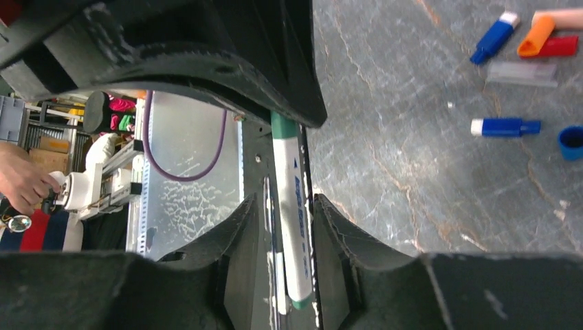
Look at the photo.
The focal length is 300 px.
Seen from the wrist camera, the orange-tipped pen at (539, 34) is offset from the fingertips by 174 mm to the right.
From the end effector fingertips to the blue cap at (571, 134) it is 179 mm.
Along the gripper's pointing direction, the orange-tipped pen at (539, 34) lies ahead of the fingertips by 118 mm.
